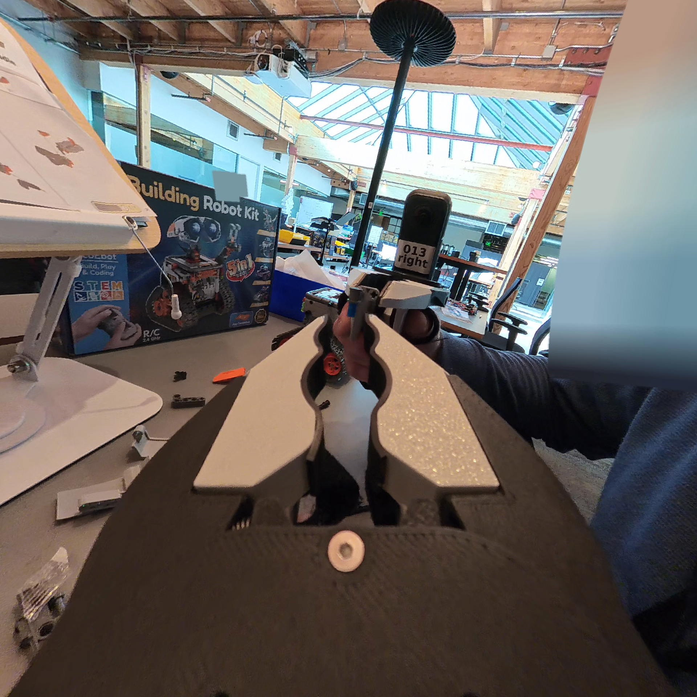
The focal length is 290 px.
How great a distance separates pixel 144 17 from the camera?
4.098 meters

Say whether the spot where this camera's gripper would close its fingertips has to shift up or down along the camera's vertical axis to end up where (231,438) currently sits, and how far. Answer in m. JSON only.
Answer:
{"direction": "down", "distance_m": 0.038}

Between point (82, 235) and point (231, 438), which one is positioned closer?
point (231, 438)

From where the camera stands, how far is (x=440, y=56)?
141.5 cm

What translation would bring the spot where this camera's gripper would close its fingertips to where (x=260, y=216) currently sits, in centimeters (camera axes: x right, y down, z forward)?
(-15.2, -21.1, 35.2)

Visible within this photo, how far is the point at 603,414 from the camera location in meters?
0.339

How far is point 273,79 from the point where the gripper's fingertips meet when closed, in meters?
5.262

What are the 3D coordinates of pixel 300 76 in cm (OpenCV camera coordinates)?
(-63.8, -358.5, 384.8)

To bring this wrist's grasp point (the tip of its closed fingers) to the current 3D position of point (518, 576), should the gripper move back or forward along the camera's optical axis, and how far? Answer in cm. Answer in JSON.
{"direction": "back", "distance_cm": 10.5}

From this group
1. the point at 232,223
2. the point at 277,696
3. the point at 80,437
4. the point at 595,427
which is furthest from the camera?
the point at 232,223

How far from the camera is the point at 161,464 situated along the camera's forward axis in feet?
0.221

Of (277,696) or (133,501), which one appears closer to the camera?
(277,696)

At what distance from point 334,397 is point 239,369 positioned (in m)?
0.135

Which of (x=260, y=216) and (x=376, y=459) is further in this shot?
(x=260, y=216)

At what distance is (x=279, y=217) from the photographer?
21.28 inches

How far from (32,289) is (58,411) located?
4.032ft

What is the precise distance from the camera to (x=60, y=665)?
0.041 meters

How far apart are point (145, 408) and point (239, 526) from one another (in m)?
0.299

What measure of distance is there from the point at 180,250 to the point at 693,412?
557 millimetres

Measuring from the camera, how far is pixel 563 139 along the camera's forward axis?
3551 millimetres

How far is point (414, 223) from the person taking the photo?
0.294m

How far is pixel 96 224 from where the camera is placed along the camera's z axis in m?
0.221

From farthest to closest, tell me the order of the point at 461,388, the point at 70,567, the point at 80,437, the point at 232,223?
the point at 232,223
the point at 80,437
the point at 70,567
the point at 461,388

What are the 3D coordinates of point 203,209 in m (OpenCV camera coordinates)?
(-0.206, -0.198, 0.416)

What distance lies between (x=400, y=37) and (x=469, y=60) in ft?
9.692

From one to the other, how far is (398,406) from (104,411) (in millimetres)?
319

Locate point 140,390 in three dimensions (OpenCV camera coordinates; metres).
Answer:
(-0.227, 0.045, 0.319)
